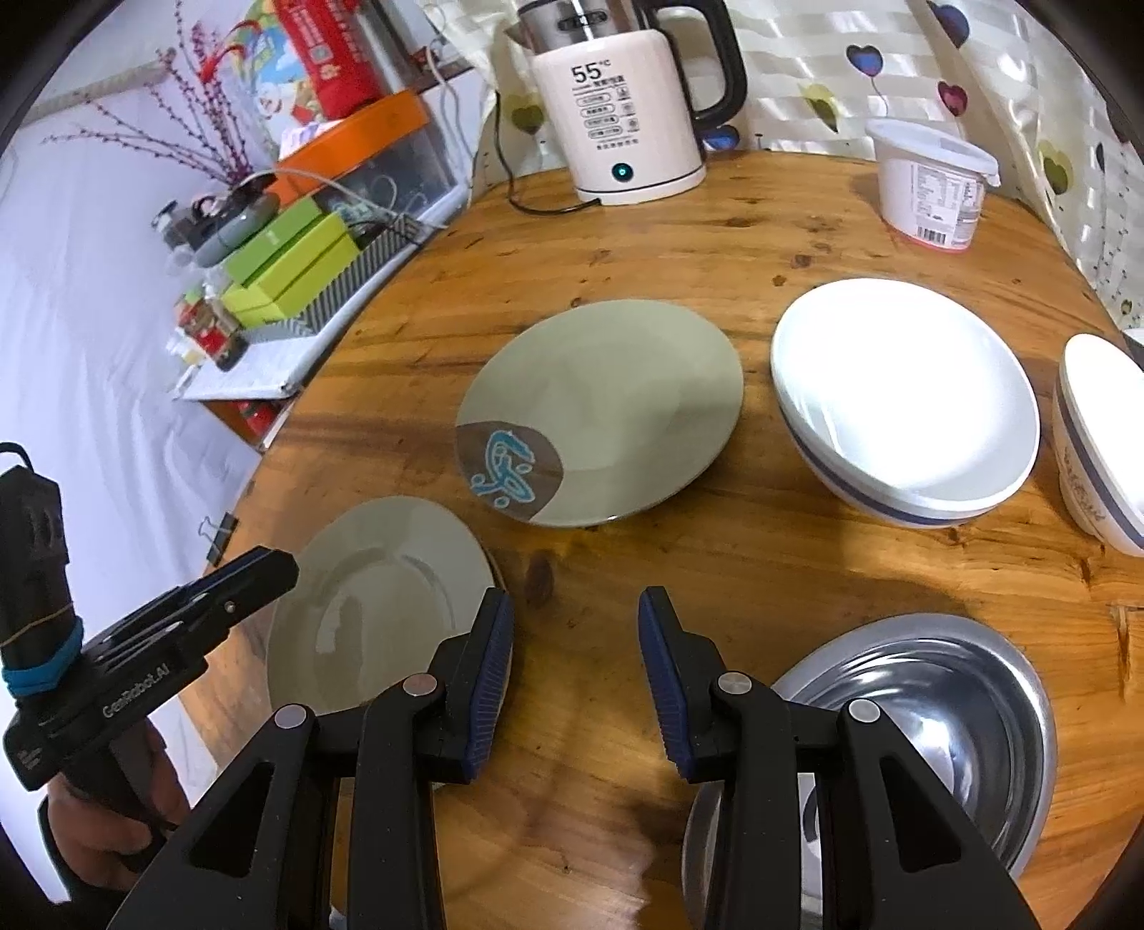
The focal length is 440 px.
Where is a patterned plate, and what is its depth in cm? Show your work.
Pixel: (602, 408)
Opposite edges: (459, 466), (740, 358)
Span in pixels = sqrt((740 - 459)**2 + (466 - 358)**2) = 301 px
Actual span ~ 14.8 cm
Depth = focal length * actual span / span in pixels = 440 * 14.8 / 301 = 21.6 cm
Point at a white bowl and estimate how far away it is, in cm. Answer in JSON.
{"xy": [907, 401], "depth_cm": 14.4}
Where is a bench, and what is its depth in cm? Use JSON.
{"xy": [822, 236], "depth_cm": 25.8}
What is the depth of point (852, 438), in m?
0.148
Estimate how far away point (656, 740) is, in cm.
14.0
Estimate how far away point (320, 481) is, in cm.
28.7
